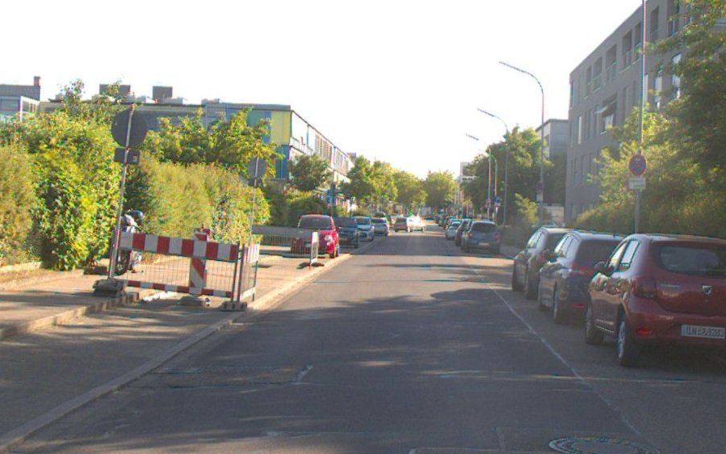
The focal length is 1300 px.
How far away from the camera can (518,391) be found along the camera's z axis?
12.1 m

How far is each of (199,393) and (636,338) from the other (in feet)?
17.4

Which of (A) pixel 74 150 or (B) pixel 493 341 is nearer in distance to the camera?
(B) pixel 493 341

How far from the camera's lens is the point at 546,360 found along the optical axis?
15192 mm

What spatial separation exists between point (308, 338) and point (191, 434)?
7.73m

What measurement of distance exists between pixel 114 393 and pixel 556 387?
165 inches

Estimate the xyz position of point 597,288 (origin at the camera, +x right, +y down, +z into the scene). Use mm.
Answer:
(3168, 796, 17568)

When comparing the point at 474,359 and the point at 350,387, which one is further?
the point at 474,359

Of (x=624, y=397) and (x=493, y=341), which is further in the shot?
(x=493, y=341)

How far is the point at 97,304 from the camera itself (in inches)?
774

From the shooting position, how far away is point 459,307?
77.2 ft

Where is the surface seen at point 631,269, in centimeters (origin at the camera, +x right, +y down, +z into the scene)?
(322, 48, 1554)

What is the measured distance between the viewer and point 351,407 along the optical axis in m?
11.0

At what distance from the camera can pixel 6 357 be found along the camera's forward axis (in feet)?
46.0

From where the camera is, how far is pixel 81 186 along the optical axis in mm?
25442

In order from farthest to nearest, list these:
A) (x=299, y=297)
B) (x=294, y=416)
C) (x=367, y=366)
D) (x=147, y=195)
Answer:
(x=147, y=195)
(x=299, y=297)
(x=367, y=366)
(x=294, y=416)

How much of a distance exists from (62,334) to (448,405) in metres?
7.20

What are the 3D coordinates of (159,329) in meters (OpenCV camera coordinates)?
(-2.82, 1.36, 18.24)

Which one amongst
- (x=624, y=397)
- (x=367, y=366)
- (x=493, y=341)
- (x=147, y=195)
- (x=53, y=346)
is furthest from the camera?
(x=147, y=195)

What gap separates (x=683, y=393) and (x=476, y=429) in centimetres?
376

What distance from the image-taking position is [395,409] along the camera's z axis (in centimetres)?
1070

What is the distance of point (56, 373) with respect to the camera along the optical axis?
42.7ft

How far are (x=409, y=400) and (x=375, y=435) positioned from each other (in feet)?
6.05
